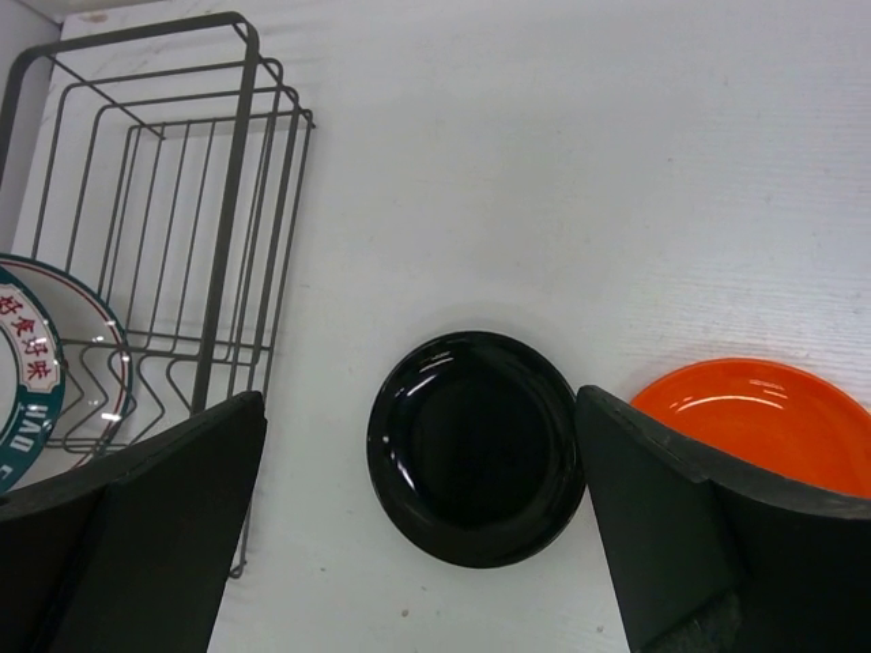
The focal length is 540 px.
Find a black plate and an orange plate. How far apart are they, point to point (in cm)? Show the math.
Black plate: pixel (475, 450), depth ≈ 35.4 cm
Orange plate: pixel (762, 423), depth ≈ 29.6 cm
Difference across the image ≈ 15.8 cm
Depth difference = 35.4 − 29.6 = 5.8 cm
Straight-line distance = √(difference across the image² + depth difference²) = √(15.8² + 5.8²) = 16.8 cm
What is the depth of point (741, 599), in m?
0.068
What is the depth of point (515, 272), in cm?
36.6
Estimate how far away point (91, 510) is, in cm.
7.5
